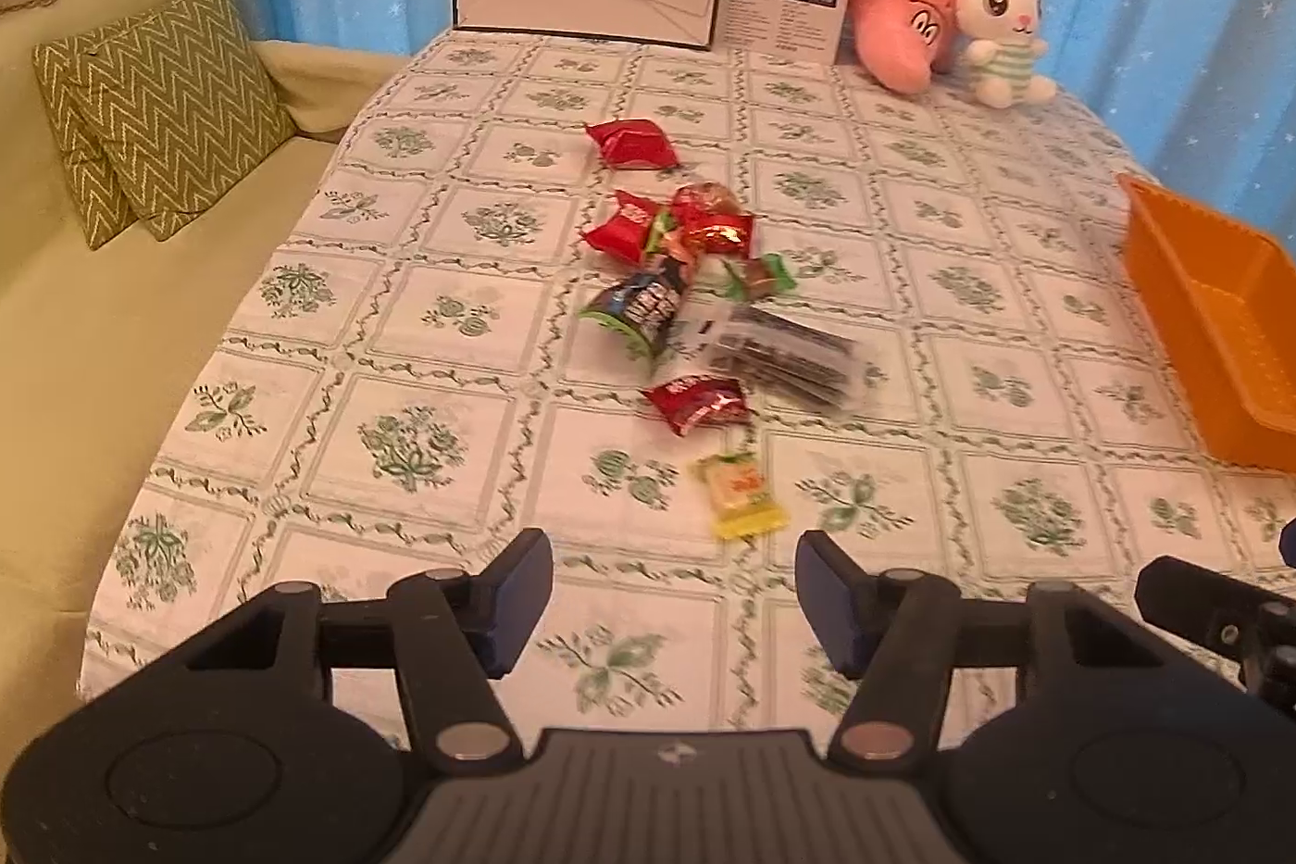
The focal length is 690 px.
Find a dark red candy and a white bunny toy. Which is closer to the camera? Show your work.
Dark red candy: pixel (629, 143), depth ≈ 46.4 cm
White bunny toy: pixel (999, 8), depth ≈ 59.7 cm
Depths: 46.4 < 59.7
Closer: dark red candy
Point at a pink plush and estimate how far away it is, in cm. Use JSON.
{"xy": [902, 5], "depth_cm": 63.5}
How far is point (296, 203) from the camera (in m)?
0.977
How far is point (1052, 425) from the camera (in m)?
0.353
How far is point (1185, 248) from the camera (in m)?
0.482
